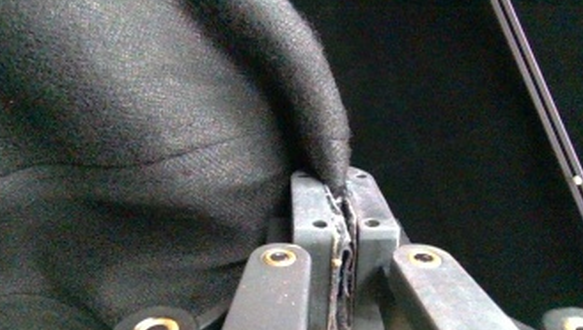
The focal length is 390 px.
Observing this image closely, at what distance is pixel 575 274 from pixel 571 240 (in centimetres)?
9.4

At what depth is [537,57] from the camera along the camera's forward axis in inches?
38.27

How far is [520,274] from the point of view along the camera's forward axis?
1078 mm

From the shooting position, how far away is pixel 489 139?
1.071 metres

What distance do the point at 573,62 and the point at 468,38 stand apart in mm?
256

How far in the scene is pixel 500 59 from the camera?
1026mm

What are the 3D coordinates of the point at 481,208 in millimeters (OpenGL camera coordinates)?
(553, -127, -1108)

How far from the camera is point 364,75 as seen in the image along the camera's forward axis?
1.206 meters

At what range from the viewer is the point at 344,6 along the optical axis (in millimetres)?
1207

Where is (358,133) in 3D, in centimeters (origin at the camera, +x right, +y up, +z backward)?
(21.5, 9.8, -123.5)

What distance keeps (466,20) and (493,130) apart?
0.309 metres

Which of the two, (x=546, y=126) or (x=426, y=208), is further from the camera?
(x=426, y=208)

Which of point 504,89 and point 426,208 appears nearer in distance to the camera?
point 504,89

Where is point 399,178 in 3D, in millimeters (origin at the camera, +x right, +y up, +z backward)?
(338, -42, -1201)

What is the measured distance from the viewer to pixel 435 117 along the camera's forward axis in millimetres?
1131

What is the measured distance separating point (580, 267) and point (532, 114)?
0.430 metres

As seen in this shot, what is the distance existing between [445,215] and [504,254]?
193 mm

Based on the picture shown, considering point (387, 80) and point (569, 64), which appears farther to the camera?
point (387, 80)

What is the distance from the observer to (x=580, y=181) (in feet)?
3.154

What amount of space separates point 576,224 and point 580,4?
0.550 meters

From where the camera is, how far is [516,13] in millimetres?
978
